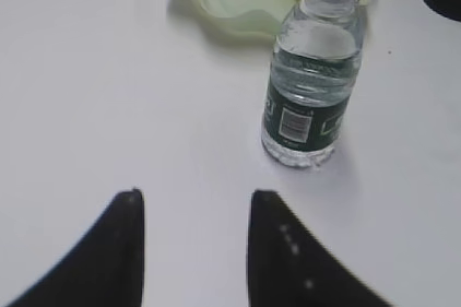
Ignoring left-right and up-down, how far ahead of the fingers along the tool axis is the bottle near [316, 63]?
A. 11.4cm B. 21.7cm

B

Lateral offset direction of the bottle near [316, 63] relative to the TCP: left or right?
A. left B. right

B

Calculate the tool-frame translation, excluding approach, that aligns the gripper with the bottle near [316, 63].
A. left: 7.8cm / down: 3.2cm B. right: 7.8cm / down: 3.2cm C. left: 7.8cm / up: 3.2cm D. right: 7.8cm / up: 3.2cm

B

